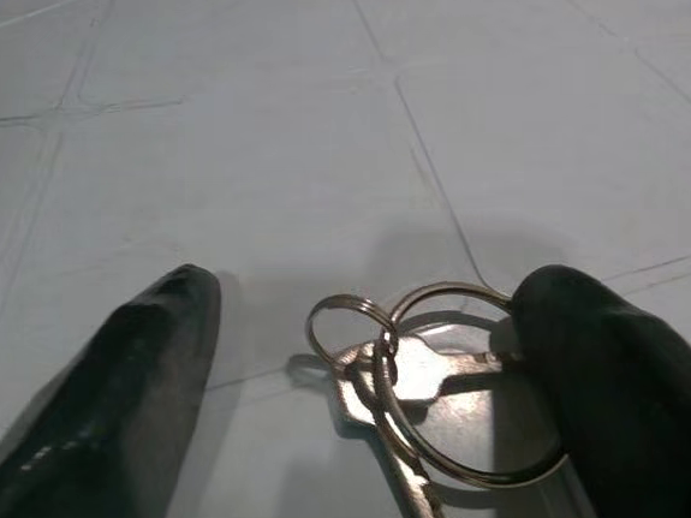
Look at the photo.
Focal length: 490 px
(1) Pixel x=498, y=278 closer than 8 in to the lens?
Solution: yes
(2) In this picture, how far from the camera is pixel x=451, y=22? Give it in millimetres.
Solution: 220
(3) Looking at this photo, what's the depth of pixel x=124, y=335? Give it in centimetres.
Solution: 6.8
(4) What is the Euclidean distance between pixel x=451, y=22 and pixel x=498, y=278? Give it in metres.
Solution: 0.152
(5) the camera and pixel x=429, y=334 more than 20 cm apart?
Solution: no
